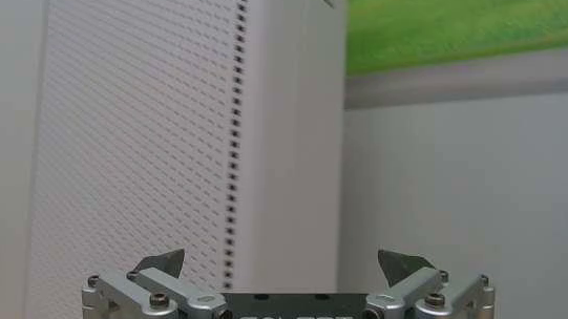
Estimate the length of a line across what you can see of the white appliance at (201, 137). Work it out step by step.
Physical size ≈ 59.8 cm
Edge pixels: (38, 132), (340, 143)
Apparent size = √((340 - 38)² + (143 - 132)²) = 302 px
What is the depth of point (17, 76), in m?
0.971
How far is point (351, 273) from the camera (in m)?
0.981
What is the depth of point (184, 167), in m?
0.576
